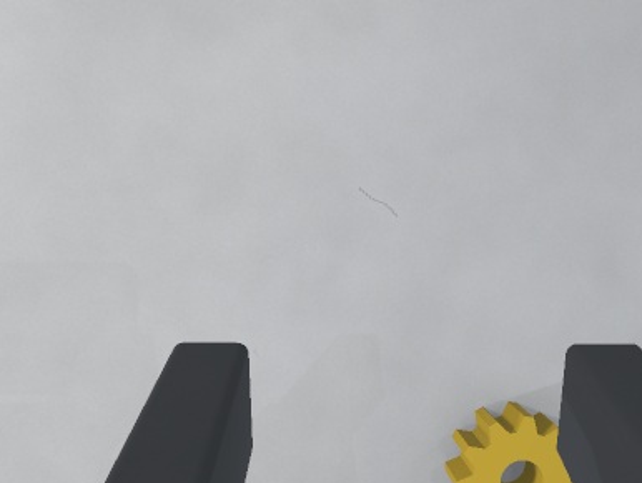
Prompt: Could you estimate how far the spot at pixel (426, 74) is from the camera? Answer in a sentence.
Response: Along the camera's viewing axis, the spot at pixel (426, 74) is 0.223 m out.

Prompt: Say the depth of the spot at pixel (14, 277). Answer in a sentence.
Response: The depth of the spot at pixel (14, 277) is 0.221 m.

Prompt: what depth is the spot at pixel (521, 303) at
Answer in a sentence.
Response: The picture puts the spot at pixel (521, 303) at a depth of 0.228 m.

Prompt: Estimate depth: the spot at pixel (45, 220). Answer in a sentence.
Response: The spot at pixel (45, 220) lies at roughly 0.220 m from the camera.

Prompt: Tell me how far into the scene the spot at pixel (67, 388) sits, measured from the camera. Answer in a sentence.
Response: Looking through the camera, the spot at pixel (67, 388) is about 0.223 m away.

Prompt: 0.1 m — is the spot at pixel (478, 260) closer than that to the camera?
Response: No

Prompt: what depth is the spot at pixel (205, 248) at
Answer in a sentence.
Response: Seen from the camera, the spot at pixel (205, 248) lies at a depth of 0.223 m.

